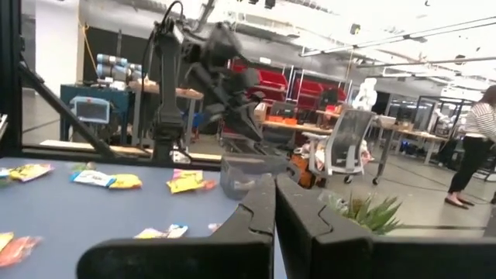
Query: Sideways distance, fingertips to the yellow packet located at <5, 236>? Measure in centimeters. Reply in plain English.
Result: The TCP must translate sideways to align with the yellow packet located at <5, 236>, by 34.5 cm to the left.
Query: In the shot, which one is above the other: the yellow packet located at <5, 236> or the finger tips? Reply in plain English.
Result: In the shot, the finger tips are above the yellow packet located at <5, 236>.
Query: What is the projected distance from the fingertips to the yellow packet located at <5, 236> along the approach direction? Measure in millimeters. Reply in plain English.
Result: Along the gripper's pointing direction, the yellow packet located at <5, 236> lies ahead of the fingertips by 177 mm.
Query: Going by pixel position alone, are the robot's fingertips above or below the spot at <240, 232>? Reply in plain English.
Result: The robot's fingertips appear above the spot at <240, 232> in the image.
